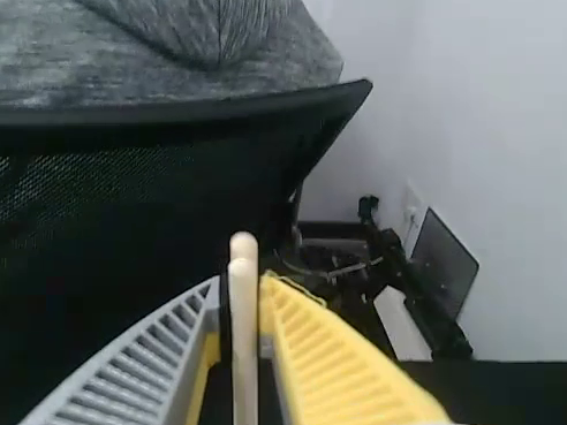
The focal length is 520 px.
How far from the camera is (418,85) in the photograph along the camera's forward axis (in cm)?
141.0

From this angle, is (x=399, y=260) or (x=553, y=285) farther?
(x=399, y=260)

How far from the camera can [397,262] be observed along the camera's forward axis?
142.4cm

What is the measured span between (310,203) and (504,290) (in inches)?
30.95

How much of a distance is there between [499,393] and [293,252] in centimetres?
110.0

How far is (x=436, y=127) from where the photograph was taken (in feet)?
4.35

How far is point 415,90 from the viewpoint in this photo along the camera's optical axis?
142.3 centimetres

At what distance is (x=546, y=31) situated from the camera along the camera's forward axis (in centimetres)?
97.6

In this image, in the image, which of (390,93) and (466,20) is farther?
(390,93)

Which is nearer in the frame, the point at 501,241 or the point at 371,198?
the point at 501,241

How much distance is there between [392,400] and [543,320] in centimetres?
99.5

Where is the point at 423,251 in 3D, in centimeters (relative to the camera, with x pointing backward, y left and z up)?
(-136.2, -35.6, -9.9)

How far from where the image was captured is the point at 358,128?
1.61 m

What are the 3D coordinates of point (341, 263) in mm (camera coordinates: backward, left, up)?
(-1533, -168, -147)

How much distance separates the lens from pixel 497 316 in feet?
3.56

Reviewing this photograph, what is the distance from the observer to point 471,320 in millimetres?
1162

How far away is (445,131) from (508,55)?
0.822 feet
